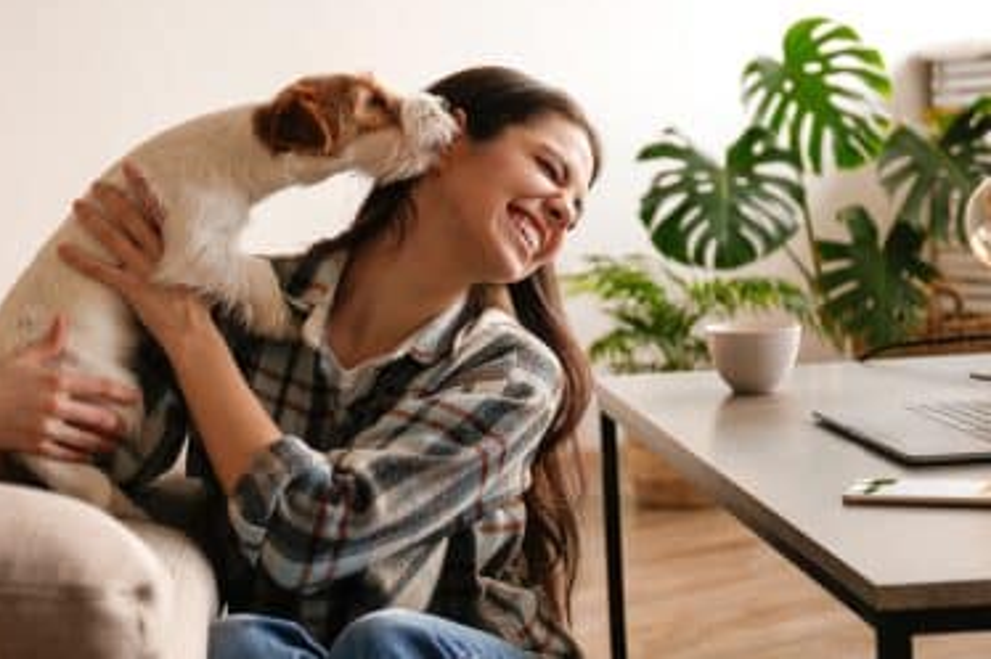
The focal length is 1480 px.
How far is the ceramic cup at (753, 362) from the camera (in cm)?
171.8
